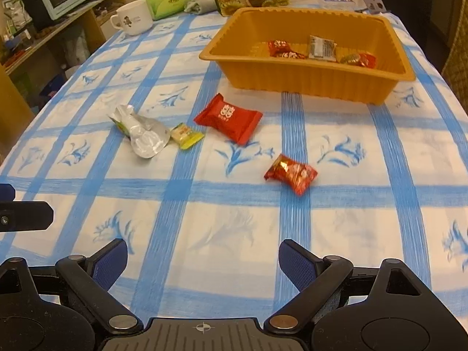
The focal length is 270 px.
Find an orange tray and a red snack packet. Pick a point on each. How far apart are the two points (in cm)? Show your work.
Orange tray: at (239, 47), depth ≈ 41.2 cm
Red snack packet: at (237, 122), depth ≈ 30.6 cm
Difference in the image plane ≈ 15.3 cm
Depth difference = 41.2 - 30.6 = 10.6 cm
Distance = √(difference in the image plane² + depth difference²) = √(15.3² + 10.6²) = 18.6 cm
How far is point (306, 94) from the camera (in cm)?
33.9
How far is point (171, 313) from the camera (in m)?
0.210
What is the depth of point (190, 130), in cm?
32.8
